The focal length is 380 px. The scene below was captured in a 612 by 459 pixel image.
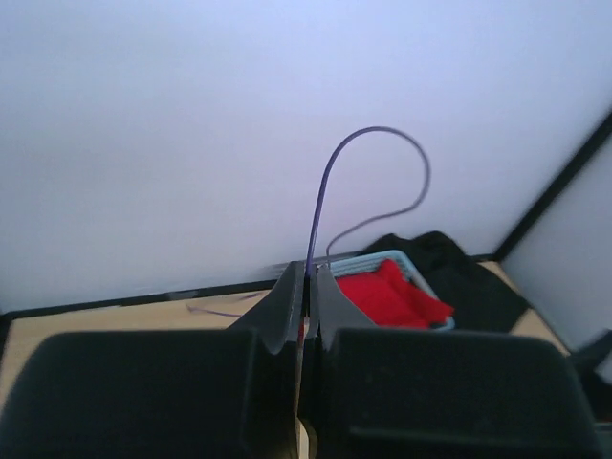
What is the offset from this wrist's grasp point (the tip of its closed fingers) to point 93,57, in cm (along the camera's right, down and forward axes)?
(-24.3, -21.9, 28.2)

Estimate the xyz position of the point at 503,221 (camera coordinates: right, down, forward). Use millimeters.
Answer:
(517, -24, 979)

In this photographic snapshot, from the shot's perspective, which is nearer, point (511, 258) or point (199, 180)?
point (199, 180)

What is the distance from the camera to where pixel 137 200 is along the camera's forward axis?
1.934 ft

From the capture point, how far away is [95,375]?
0.032 meters

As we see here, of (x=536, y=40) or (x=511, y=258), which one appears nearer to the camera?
(x=536, y=40)

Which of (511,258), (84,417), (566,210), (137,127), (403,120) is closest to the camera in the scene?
(84,417)

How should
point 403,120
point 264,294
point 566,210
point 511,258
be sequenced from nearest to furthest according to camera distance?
point 403,120
point 264,294
point 566,210
point 511,258

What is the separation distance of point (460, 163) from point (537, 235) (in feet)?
1.278

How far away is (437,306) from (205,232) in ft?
1.556

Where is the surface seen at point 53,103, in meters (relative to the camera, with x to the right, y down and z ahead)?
(-0.311, -0.155, 0.455)

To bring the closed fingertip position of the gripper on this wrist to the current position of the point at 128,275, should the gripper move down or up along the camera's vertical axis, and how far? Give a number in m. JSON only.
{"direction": "down", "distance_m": 0.068}

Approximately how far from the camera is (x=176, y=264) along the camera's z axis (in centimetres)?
71.8

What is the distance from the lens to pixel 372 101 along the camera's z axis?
594 mm

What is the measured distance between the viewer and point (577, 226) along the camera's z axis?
0.881m

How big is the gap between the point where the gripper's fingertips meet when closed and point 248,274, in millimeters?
675

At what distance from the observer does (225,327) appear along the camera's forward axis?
722 mm

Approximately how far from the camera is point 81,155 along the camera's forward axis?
20.11 inches

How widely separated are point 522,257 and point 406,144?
584mm

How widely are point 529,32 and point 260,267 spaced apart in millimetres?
637

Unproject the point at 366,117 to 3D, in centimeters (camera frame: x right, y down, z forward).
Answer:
(9.8, -18.5, 61.1)

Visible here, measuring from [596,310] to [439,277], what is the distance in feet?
1.246

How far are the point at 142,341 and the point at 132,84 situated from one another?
1.691ft

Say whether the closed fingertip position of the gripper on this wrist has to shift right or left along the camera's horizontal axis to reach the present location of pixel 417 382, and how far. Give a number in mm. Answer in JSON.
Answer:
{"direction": "right", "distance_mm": 16}

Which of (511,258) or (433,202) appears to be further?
(511,258)

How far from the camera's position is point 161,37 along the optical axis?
1.439 ft

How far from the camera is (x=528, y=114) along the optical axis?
2.368 feet
